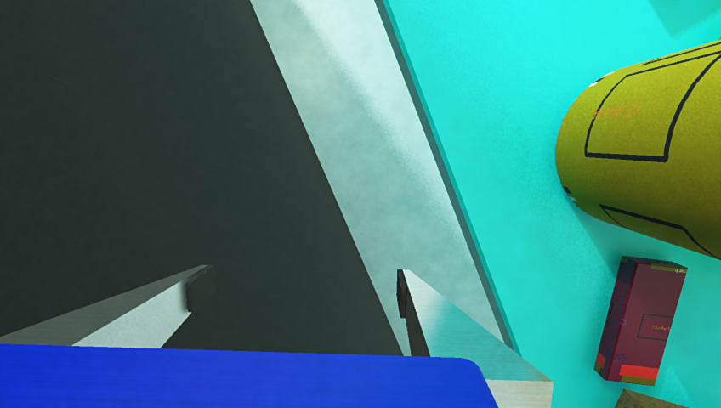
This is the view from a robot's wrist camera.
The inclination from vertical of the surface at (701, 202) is 0 degrees.
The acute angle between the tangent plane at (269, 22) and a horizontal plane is 0 degrees.
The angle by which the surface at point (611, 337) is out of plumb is 1 degree.
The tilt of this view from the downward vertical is 10 degrees.
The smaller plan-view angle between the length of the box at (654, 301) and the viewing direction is 2 degrees.
